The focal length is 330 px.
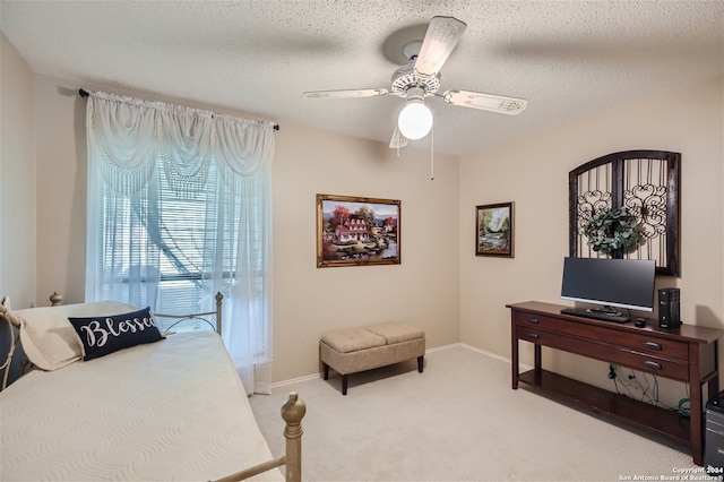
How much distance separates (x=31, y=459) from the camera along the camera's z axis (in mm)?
1052

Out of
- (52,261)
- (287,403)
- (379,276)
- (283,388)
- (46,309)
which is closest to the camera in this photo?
(287,403)

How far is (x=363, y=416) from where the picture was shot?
2.64 meters

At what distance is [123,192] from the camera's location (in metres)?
2.52

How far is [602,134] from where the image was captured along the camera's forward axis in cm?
301

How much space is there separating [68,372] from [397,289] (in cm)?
298

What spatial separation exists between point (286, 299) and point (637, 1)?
3.18 meters

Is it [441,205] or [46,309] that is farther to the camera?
[441,205]

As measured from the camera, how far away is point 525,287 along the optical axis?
368cm

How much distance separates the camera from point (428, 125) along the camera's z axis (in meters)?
1.91

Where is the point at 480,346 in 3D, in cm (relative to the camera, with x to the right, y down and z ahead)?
(150, 134, 420)

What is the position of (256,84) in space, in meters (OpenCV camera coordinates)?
(-0.78, -1.16, 2.46)

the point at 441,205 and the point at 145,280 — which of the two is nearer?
the point at 145,280

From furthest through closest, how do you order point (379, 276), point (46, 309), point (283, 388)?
point (379, 276) → point (283, 388) → point (46, 309)

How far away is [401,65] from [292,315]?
2398 mm

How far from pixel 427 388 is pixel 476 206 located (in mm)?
2296

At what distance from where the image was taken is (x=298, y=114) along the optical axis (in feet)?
9.96

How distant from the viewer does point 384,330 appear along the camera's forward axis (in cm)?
347

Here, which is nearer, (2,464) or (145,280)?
(2,464)

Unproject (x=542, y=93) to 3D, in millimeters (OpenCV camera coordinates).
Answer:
(1414, -1157, 2598)

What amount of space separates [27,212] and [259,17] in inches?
79.4

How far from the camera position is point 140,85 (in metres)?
2.48

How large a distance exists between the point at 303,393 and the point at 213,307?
114 cm
